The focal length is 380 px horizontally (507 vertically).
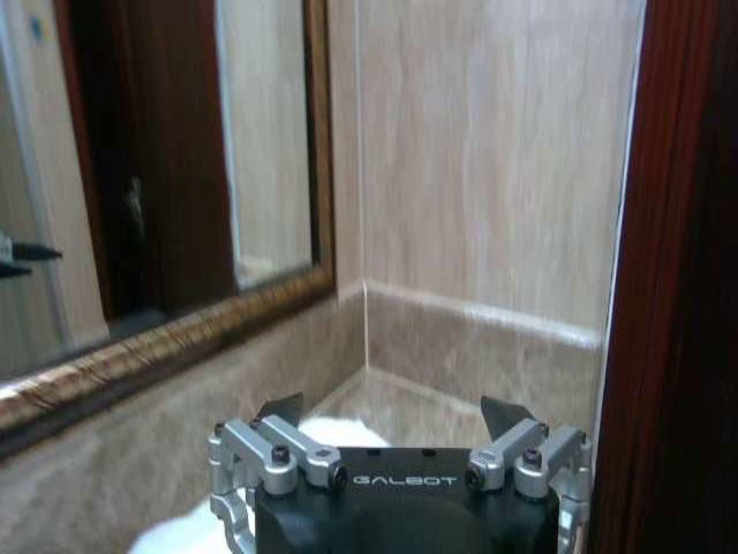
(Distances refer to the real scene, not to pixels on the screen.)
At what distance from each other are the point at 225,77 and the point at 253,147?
11.5cm

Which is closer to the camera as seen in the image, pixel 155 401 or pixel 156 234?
pixel 155 401

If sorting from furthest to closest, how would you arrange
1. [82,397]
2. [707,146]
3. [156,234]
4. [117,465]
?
[156,234], [707,146], [117,465], [82,397]

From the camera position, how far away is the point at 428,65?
21.22 inches

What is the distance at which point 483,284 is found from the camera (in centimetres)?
54.3

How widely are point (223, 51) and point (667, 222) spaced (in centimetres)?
75.6

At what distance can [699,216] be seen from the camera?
388mm

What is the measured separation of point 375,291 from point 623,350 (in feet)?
1.166

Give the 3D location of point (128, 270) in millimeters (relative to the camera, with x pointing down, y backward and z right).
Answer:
(-19, -1210, -794)

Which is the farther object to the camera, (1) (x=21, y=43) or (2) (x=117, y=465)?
(1) (x=21, y=43)

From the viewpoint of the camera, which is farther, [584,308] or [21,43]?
[21,43]

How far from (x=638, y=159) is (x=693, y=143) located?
46mm

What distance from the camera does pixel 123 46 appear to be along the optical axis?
108.9 cm

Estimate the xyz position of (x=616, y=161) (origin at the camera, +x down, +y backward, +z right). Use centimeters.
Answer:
(-10.3, -43.3, 28.4)

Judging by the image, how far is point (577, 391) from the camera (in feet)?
1.587

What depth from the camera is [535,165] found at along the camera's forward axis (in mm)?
482

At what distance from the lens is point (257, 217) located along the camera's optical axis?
76.8 cm

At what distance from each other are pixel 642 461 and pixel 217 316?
516mm

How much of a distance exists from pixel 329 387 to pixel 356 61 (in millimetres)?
390

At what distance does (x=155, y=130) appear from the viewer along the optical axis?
1.058 metres

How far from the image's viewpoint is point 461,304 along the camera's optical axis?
0.561 m

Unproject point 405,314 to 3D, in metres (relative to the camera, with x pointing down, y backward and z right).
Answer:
(0.043, -0.610, 0.052)

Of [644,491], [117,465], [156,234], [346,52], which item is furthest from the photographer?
[156,234]
